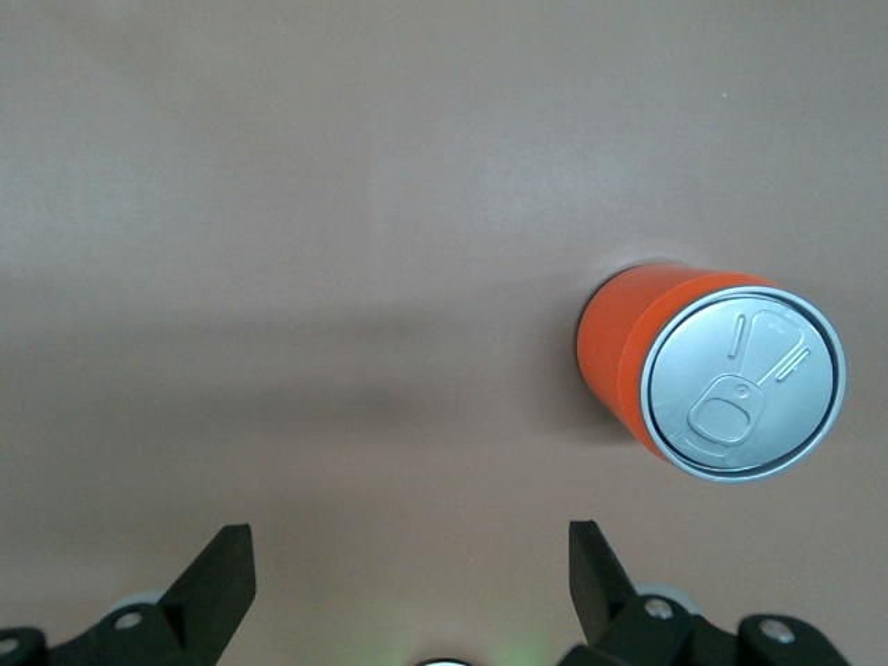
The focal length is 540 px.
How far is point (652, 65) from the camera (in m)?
0.574
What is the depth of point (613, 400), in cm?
50.1
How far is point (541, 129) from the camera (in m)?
0.591
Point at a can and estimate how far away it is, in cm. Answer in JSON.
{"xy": [716, 364], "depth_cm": 42.9}
